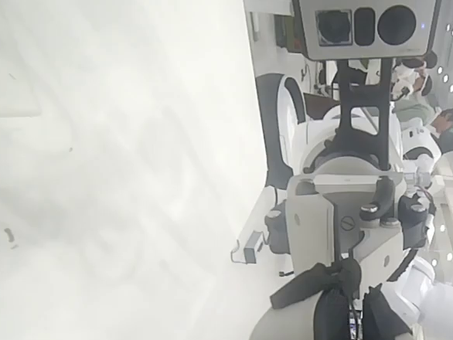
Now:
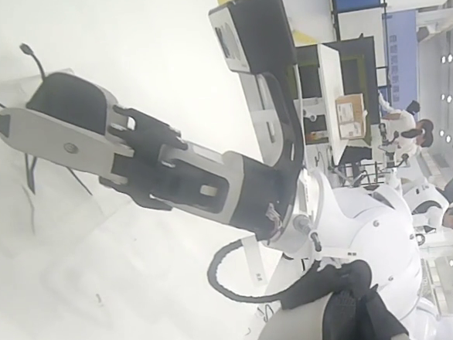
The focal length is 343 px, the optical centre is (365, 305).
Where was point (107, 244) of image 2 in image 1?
[18, 155]
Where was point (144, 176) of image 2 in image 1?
moved
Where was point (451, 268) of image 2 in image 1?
hidden
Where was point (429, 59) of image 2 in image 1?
out of view
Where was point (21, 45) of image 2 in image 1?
out of view
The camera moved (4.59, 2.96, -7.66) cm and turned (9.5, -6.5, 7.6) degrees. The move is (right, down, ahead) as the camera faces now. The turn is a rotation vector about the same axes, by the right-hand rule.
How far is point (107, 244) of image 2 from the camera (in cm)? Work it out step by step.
Same point in image 1: (18, 155)
Lens distortion: small
Without the rotation = (18, 155) rotated by (-9.5, 6.5, -7.6) degrees = (91, 267)
Shift in y = 267 - 244 = 23 px
Pixels from centre = 267 - 305 = -38 px
Depth = (focal length × move down - pixels from centre × move ahead) / shift = (343 × 2.96 - (-38) × (-7.66)) / 23 = (1015.28 - 291.08) / 23 = 724.2 / 23 = 31.5 cm
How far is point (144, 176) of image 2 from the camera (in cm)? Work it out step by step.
Same point in image 1: it moved, so can't triangulate
Depth by eye ≈ 21.5 cm
